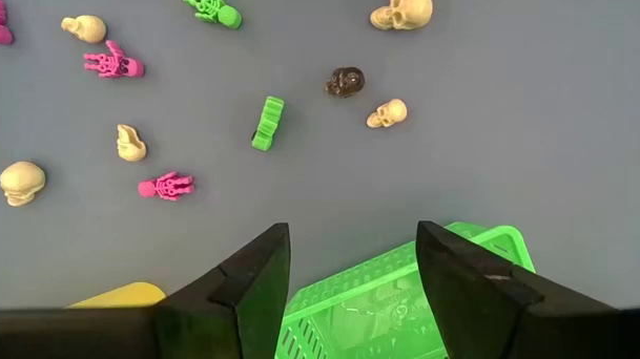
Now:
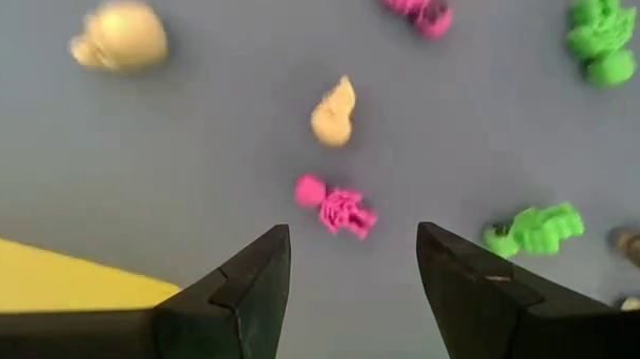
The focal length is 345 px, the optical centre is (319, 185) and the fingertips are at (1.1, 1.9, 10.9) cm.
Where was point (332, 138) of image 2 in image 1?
[131, 156]
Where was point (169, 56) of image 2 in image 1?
[51, 175]
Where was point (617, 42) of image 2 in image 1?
[215, 6]
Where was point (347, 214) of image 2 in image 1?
[172, 186]
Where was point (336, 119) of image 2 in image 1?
[128, 147]
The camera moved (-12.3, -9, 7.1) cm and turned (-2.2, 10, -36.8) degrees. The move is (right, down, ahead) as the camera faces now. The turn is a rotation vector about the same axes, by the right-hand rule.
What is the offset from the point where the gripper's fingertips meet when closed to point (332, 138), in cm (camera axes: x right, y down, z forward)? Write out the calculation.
In image 1: (131, 156)
Lens distortion: small
Without the rotation = (131, 156) rotated by (2.2, -10, 36.8) degrees = (115, -1)
Disparity in x = 115 - 332 = -217 px
Pixels from centre = 115 - 319 = -204 px
Depth = (focal length * move right - pixels from centre * move ahead) / disparity = (345 * (-12.3) - (-204) * 7.1) / (-217) = (-4243.5 - (-1448.4)) / (-217) = -2795.1 / (-217) = 12.9 cm
Right of the camera = (x - centre x) * depth / focal length = (332 - 319) * 12.9 / 345 = 0.5 cm
Down from the camera = (y - centre y) * depth / focal length = (138 - 185) * 12.9 / 345 = -1.8 cm
From the fingertips = (right, down, depth) - fingertips = (0.5, -1.8, 12.9) - (1.1, 1.9, 10.9) = (-0.6, -3.7, 2.0) cm
Would closing now pinch that exact spot? no
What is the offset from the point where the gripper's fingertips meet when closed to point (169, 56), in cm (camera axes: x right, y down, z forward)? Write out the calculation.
In image 1: (51, 175)
Lens distortion: small
Without the rotation = (51, 175) rotated by (2.2, -10, 36.8) degrees = (17, -48)
Disparity in x = 17 - 169 = -152 px
Pixels from centre = 17 - 319 = -302 px
Depth = (focal length * move right - pixels from centre * move ahead) / disparity = (345 * (-12.3) - (-302) * 7.1) / (-152) = (-4243.5 - (-2144.2)) / (-152) = -2099.3 / (-152) = 13.8 cm
Right of the camera = (x - centre x) * depth / focal length = (169 - 319) * 13.8 / 345 = -6.0 cm
Down from the camera = (y - centre y) * depth / focal length = (56 - 185) * 13.8 / 345 = -5.2 cm
From the fingertips = (right, down, depth) - fingertips = (-6.0, -5.2, 13.8) - (1.1, 1.9, 10.9) = (-7.1, -7.1, 2.9) cm
Would closing now pinch that exact spot? no
